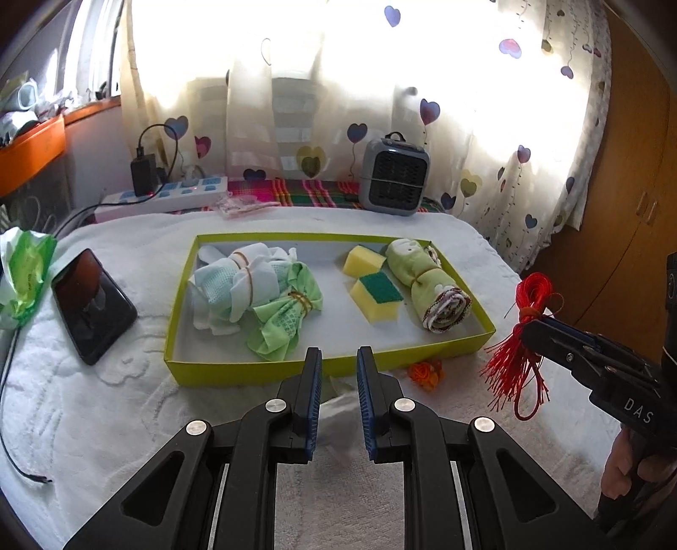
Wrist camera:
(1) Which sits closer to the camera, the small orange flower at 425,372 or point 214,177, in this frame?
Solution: small orange flower at 425,372
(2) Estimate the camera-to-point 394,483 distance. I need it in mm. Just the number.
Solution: 138
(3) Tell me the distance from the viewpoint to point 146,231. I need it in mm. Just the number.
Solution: 282
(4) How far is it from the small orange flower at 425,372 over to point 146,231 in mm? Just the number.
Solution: 374
